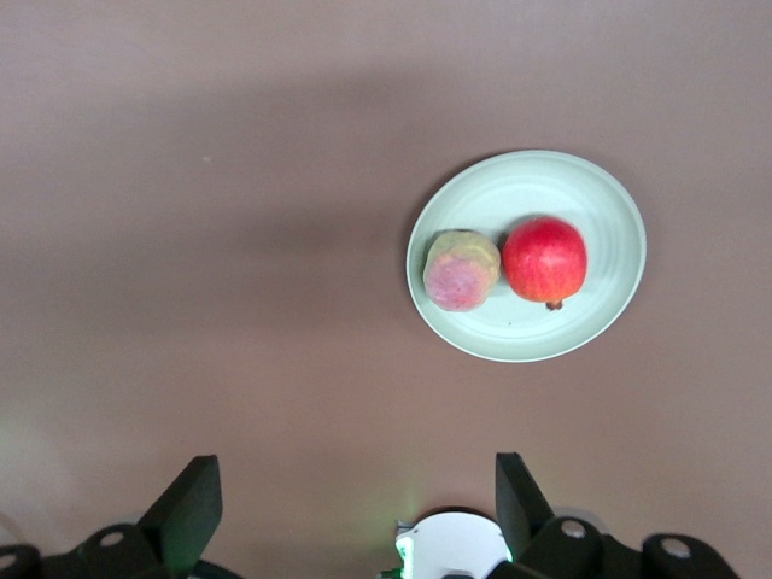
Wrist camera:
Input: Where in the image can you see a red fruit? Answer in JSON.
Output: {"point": [545, 261]}
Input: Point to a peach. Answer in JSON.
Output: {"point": [461, 268]}
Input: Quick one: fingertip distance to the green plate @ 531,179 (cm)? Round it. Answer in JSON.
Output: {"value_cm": 35}
